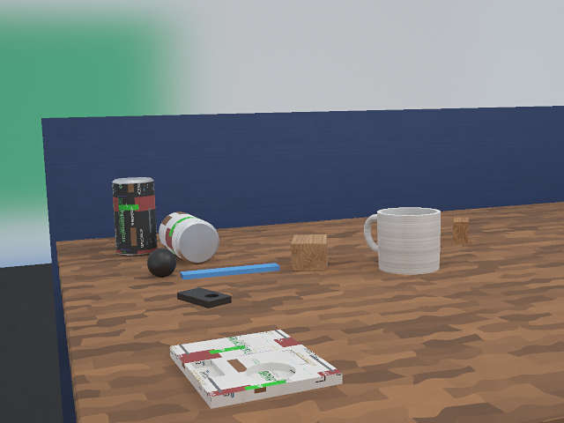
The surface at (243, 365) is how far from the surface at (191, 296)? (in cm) 24.8
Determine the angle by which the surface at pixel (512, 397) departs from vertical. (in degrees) 90
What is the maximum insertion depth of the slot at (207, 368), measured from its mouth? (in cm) 0.6
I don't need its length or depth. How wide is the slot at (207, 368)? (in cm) 1.8
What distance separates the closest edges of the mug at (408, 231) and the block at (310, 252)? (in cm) 5.4
